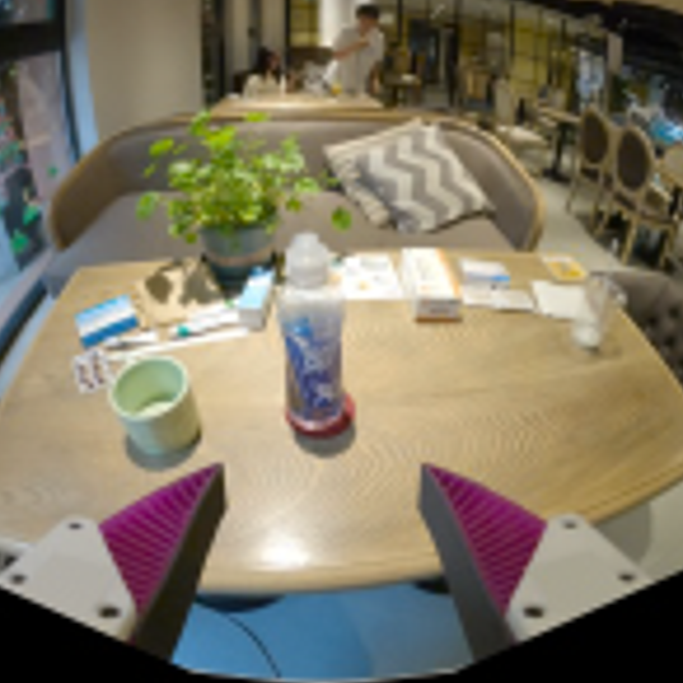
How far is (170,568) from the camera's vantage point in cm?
8.3

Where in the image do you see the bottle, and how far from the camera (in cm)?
(315, 362), 41.5 cm

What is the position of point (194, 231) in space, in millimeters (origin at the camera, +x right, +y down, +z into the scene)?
(-240, -178, 621)

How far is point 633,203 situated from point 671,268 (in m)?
0.736

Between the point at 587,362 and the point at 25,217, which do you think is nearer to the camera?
the point at 587,362

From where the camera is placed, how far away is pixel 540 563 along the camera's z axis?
0.080m

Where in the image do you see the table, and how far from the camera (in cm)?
(502, 428), 50.6 cm

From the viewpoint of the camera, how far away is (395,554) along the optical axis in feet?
1.248

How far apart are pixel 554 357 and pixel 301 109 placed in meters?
1.482

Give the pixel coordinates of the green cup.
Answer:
(152, 404)

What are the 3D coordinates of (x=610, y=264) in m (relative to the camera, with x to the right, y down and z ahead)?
(1.904, -0.508, 2.381)

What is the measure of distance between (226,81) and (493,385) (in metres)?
4.593

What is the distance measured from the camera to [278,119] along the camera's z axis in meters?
1.532

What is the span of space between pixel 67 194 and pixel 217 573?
1.425 meters

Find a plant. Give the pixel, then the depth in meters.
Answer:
[236, 198], 0.609 meters

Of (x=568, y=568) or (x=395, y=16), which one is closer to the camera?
(x=568, y=568)

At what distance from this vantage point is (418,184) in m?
1.384

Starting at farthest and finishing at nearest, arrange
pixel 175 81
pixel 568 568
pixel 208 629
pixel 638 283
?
pixel 175 81 > pixel 638 283 > pixel 208 629 > pixel 568 568

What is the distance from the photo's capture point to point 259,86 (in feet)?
6.807

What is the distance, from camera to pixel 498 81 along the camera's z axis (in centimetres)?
335.0

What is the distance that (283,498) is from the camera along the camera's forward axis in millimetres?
427
